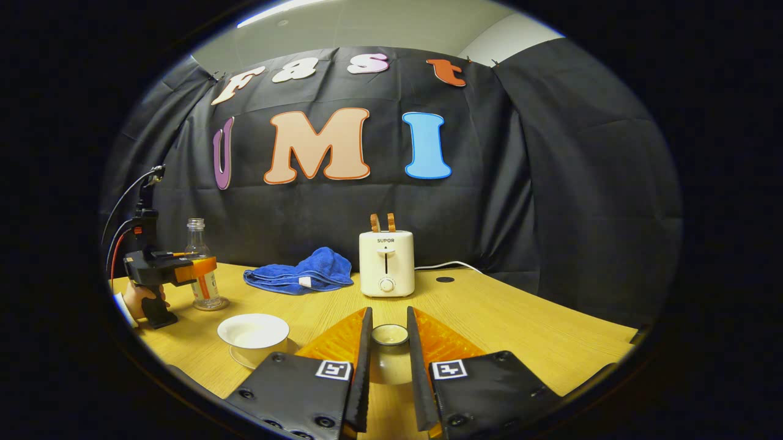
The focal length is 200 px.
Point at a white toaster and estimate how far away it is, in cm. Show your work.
Pixel: (384, 246)
Edge pixels: (360, 264), (413, 263)
Size in pixels = sqrt((413 - 360)**2 + (264 - 263)**2) = 53 px
Physical size ~ 12.9 cm
Depth = focal length * physical size / size in pixels = 200 * 12.9 / 53 = 48.7 cm
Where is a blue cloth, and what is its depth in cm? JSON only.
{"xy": [325, 266], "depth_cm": 58.0}
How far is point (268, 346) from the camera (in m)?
0.129
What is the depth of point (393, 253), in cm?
44.4
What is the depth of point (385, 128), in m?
0.658
